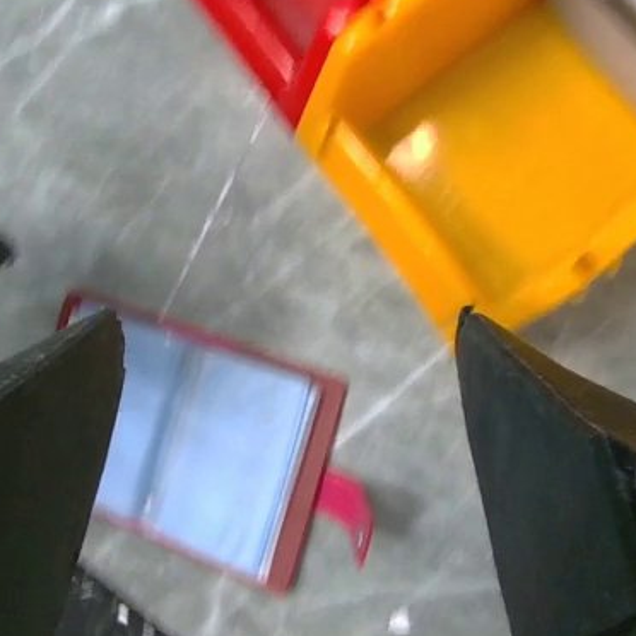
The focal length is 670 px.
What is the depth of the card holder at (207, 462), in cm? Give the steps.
True span ≈ 10.6 cm
Edges: (173, 551), (244, 344)
Span in the image = √((244 - 173)² + (551 - 344)²) = 219 px
Depth = focal length × true span / span in the image = 670 × 10.6 / 219 = 32.4 cm
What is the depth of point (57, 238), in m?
0.367
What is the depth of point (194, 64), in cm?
35.3
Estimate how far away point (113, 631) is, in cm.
33.3
